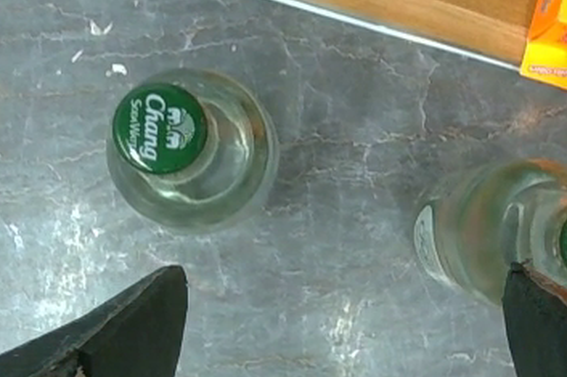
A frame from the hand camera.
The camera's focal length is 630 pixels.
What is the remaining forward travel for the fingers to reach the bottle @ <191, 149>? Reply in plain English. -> Along the tool axis, the bottle @ <191, 149> sits beyond the tool tip by 4.7 cm.
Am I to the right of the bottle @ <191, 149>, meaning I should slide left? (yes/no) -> yes
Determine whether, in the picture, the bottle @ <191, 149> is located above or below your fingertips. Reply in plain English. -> In the picture, the bottle @ <191, 149> is above the fingertips.
